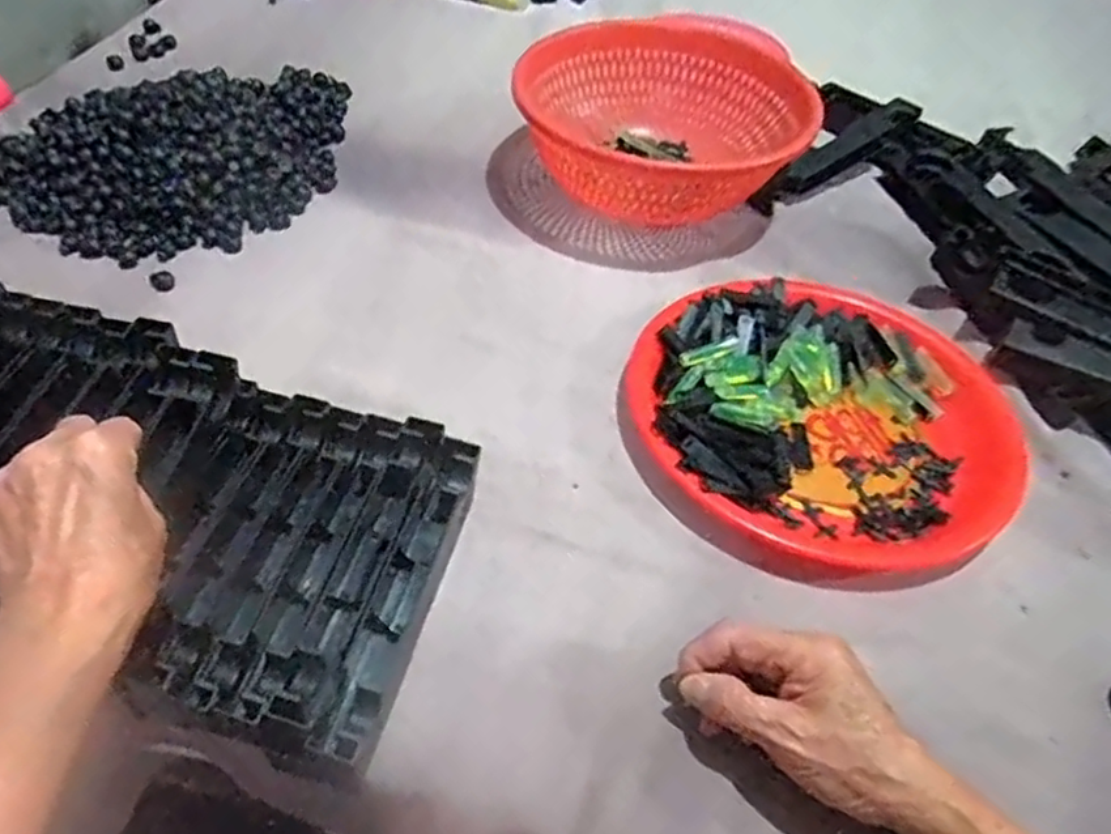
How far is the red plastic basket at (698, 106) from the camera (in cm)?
72.0
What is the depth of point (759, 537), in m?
0.54
